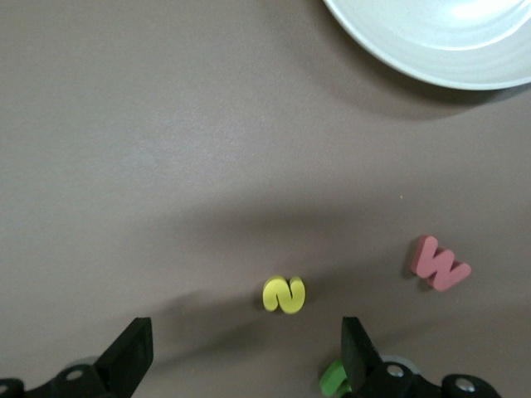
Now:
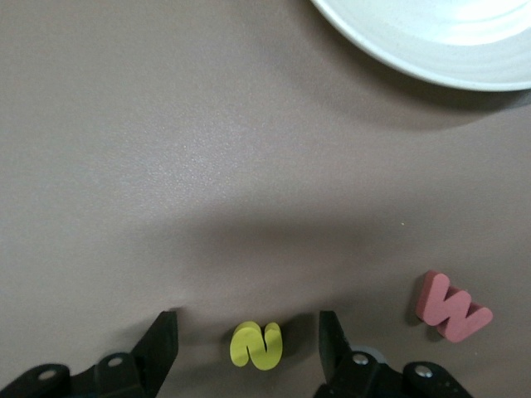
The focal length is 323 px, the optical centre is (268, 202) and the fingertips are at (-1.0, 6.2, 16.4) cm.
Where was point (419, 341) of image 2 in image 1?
[412, 292]
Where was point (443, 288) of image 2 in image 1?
[432, 248]
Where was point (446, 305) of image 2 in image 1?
[435, 262]
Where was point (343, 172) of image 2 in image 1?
[354, 154]
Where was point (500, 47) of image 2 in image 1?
[483, 52]
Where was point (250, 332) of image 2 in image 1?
[278, 284]
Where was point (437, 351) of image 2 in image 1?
[427, 300]
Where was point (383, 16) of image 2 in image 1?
[389, 24]
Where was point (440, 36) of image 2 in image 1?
[436, 42]
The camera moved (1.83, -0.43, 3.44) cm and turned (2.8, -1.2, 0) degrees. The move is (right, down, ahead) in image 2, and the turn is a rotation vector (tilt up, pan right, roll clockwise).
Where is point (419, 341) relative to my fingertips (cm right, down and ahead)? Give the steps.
In image 1: (412, 292)
Lens distortion: small
Without the rotation = (412, 292) rotated by (-2.8, 1.2, 0) degrees = (422, 310)
Shift in y = 310 − 341 = -31 px
Pixels from centre = 310 − 202 = 108 px
Depth = (focal length × move down − pixels from centre × move ahead) / shift = (323 × (-0.43) − 108 × 3.44) / (-31) = (-138.89 − 371.52) / (-31) = -510.41 / (-31) = 16.5 cm
Right of the camera = (x − centre x) × depth / focal length = (419 − 268) × 16.5 / 323 = 7.7 cm
Down from the camera = (y − centre y) × depth / focal length = (341 − 202) × 16.5 / 323 = 7.1 cm
Offset = (right, down, depth) − fingertips = (7.7, 7.1, 16.5) − (-1.0, 6.2, 16.4) = (8.7, 0.9, 0.1) cm
Between the fingers? no
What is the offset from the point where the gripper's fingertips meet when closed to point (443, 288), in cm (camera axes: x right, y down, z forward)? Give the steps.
In image 1: (432, 248)
Lens distortion: small
Without the rotation = (432, 248) rotated by (-2.8, 1.2, 0) degrees = (442, 265)
Shift in y = 265 − 288 = -23 px
Pixels from centre = 265 − 202 = 63 px
Depth = (focal length × move down − pixels from centre × move ahead) / shift = (323 × (-0.43) − 63 × 3.44) / (-23) = (-138.89 − 216.72) / (-23) = -355.61 / (-23) = 15.5 cm
Right of the camera = (x − centre x) × depth / focal length = (443 − 268) × 15.5 / 323 = 8.4 cm
Down from the camera = (y − centre y) × depth / focal length = (288 − 202) × 15.5 / 323 = 4.1 cm
Offset = (right, down, depth) − fingertips = (8.4, 4.1, 15.5) − (-1.0, 6.2, 16.4) = (9.4, -2.1, -0.9) cm
Between the fingers? no
